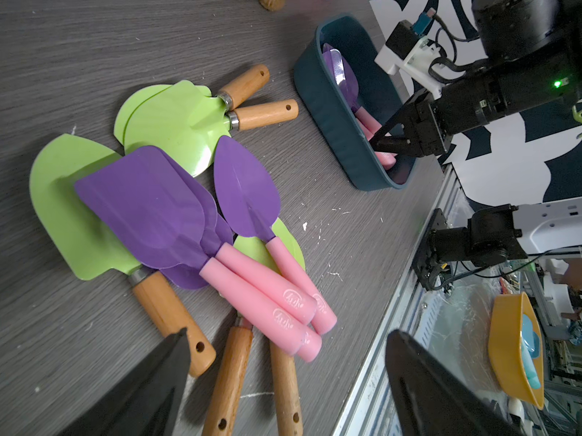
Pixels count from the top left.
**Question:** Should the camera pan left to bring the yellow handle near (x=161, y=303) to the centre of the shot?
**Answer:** yes

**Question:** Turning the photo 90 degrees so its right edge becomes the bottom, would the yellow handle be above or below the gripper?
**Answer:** above

